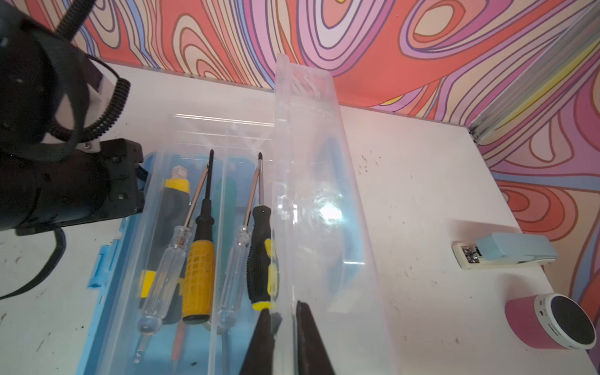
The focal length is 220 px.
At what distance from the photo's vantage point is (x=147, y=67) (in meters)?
0.514

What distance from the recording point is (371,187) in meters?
0.442

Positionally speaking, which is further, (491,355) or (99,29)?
(99,29)

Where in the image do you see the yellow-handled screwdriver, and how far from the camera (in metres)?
(198, 278), 0.190 metres

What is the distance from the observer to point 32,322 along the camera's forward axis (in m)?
0.226

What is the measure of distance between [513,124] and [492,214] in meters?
0.256

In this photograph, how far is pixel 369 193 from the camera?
0.434 meters

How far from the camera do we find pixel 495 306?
1.210 feet

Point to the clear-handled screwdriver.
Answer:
(169, 268)

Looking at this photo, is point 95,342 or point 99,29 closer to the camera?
point 95,342

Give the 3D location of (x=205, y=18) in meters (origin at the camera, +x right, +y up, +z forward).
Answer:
(-0.197, 0.329, 0.452)

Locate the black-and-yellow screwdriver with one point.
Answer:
(260, 254)

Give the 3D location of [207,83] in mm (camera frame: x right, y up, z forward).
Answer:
(-217, 224, 502)

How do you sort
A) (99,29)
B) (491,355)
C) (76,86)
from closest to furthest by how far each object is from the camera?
(76,86) → (491,355) → (99,29)

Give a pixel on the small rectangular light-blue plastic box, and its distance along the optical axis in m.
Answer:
(517, 247), 0.361 m

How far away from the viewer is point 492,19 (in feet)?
1.542

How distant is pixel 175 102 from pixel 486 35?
2.140ft

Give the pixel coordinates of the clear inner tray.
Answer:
[217,131]

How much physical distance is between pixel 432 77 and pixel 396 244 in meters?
0.401

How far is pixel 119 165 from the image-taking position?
187mm

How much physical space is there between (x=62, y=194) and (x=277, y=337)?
181 mm

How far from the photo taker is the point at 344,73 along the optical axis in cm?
54.5

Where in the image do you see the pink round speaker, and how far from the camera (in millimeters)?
(534, 323), 330 millimeters
